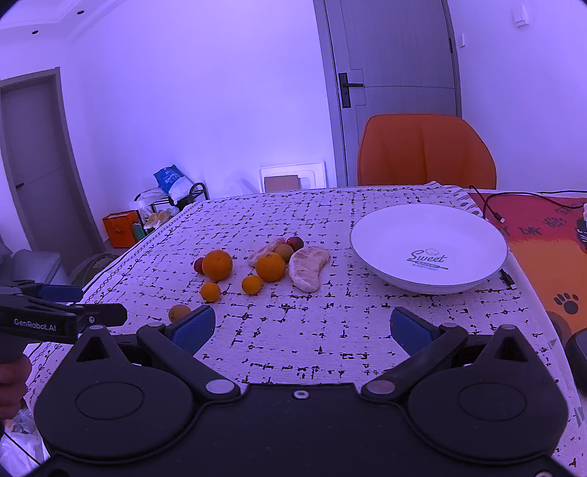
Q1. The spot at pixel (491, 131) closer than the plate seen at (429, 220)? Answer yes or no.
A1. no

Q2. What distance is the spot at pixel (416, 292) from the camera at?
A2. approximately 28.5 cm

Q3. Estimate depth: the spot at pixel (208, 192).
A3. approximately 205.5 cm

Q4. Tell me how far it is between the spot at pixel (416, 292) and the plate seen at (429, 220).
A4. approximately 14.6 cm

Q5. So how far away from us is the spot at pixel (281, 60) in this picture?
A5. approximately 149.9 cm

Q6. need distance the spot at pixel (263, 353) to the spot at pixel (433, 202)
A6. approximately 42.1 cm

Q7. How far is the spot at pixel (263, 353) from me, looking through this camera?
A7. approximately 24.0 cm

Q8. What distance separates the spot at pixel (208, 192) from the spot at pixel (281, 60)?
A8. approximately 113.7 cm

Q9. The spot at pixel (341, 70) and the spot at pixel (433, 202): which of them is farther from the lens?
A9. the spot at pixel (341, 70)

